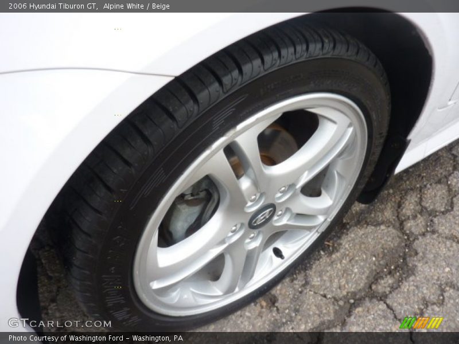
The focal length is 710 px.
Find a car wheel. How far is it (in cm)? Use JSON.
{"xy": [224, 178], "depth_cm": 115.0}
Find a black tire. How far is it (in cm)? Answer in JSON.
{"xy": [184, 139], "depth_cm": 104.9}
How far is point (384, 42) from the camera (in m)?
1.246
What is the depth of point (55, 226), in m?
1.151
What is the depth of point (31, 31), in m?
0.917
